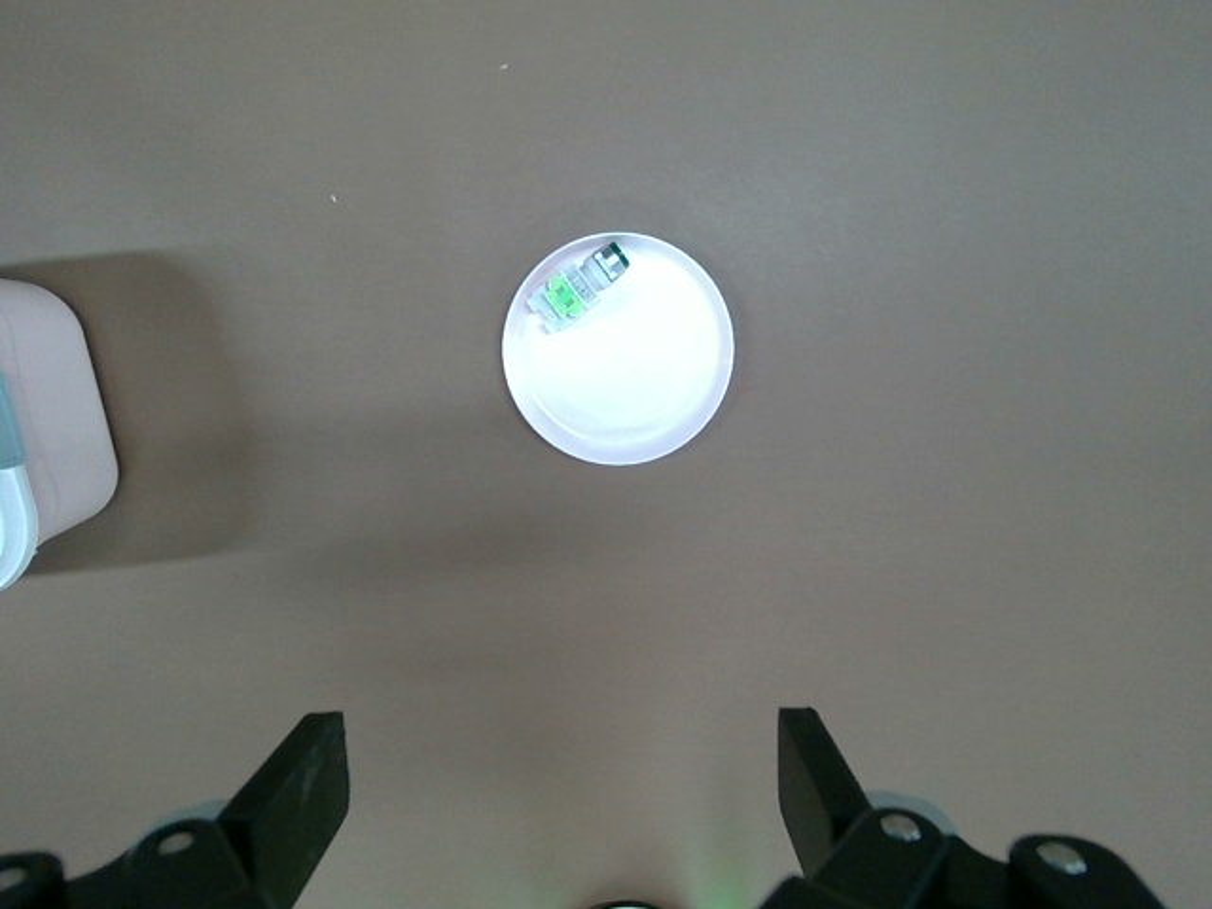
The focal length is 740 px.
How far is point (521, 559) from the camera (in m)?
0.639
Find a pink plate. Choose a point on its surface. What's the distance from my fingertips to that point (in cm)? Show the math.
Where the fingertips would meet: pixel (561, 724), depth ≈ 16.4 cm
Pink plate: pixel (637, 381), depth ≈ 60.5 cm
Forward = object depth − fingertip depth = 60.5 − 16.4 = 44.1 cm
Right of the fingertips ≈ 3.3 cm
Down from the fingertips ≈ -12.2 cm
Distance = √(forward² + right² + down²) = √(44.1² + 3.3² + (-12.2)²) = 45.9 cm
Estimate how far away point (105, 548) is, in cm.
63.6
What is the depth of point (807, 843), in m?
0.127
